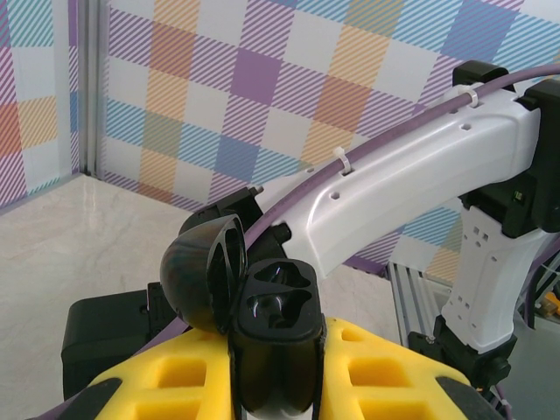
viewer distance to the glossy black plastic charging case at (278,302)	8.6 centimetres
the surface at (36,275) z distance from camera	49.1 centimetres
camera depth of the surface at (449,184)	22.1 centimetres
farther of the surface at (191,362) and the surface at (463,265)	the surface at (463,265)
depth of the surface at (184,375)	7.1 centimetres
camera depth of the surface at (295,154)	72.4 centimetres
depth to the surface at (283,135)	71.2 centimetres
